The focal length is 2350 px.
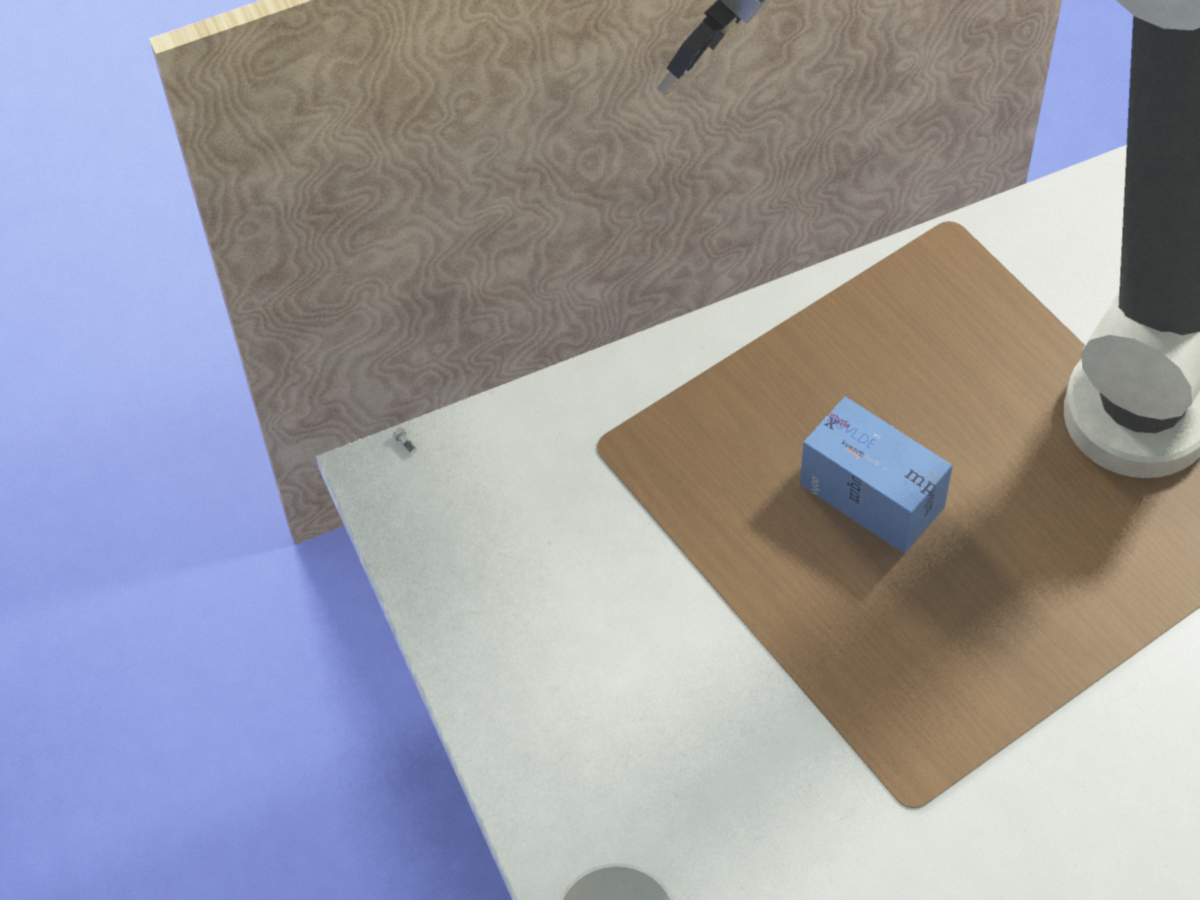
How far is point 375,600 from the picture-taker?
2.828 meters

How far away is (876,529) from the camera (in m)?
2.145

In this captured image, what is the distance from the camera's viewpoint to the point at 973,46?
8.651 feet

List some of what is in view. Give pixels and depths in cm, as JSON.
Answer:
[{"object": "box", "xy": [875, 474], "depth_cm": 210.1}]

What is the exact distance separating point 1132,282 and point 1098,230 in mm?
338

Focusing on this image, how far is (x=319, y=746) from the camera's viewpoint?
2729 mm

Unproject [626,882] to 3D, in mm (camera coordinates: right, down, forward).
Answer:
(22, 363, 1972)

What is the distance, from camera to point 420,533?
2172mm

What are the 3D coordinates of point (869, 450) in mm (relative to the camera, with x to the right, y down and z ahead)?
(242, 0, 2114)

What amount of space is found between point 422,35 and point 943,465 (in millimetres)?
643

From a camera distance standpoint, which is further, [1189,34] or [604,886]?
[604,886]

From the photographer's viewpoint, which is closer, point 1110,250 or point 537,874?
point 537,874

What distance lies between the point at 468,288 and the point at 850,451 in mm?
637

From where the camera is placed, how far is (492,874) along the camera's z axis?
263.9 centimetres

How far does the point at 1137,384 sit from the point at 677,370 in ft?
1.446

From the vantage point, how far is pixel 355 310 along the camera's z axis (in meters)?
2.545

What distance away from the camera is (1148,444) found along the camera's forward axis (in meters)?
2.156

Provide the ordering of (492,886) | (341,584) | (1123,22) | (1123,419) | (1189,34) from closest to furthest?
(1189,34)
(1123,419)
(492,886)
(341,584)
(1123,22)
